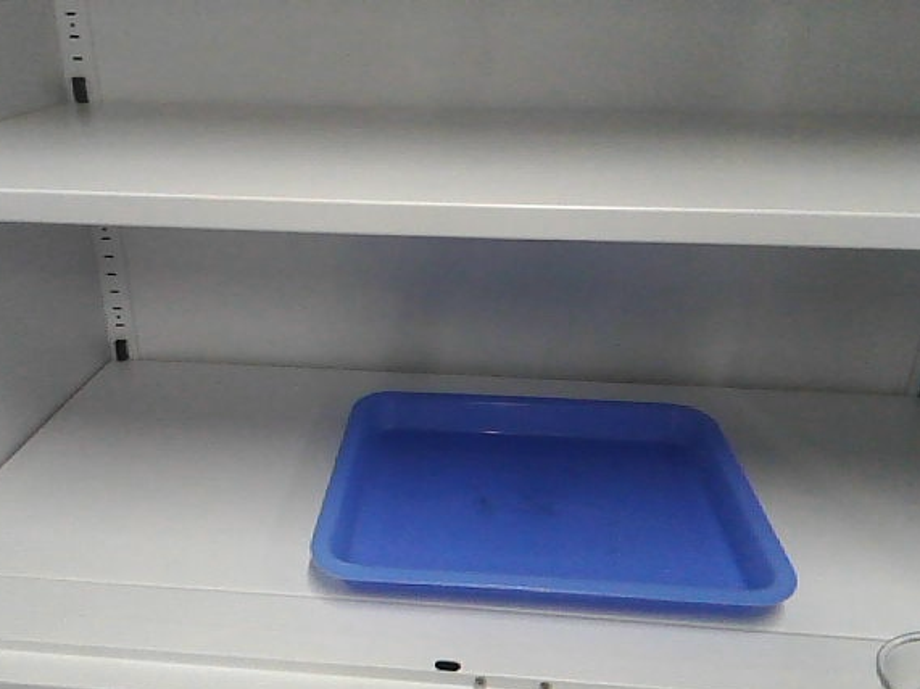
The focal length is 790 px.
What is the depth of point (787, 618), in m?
0.542
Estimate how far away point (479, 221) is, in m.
0.444
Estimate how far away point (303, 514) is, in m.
0.643
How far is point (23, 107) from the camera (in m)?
0.700
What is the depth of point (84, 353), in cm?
83.5
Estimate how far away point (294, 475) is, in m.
0.693
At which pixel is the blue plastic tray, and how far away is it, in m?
(576, 496), 0.661 m
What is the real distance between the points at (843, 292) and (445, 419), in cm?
42.8
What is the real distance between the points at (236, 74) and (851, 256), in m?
0.635
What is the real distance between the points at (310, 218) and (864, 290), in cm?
62.2
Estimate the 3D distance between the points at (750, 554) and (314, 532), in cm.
32.7
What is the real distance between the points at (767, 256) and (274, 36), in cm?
53.4
